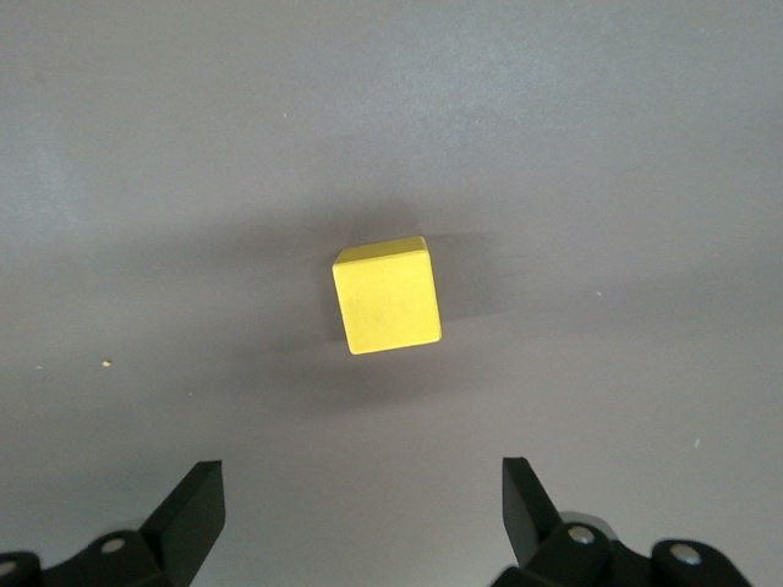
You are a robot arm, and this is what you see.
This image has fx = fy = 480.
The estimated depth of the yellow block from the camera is 244 mm.
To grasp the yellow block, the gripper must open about 50 mm.
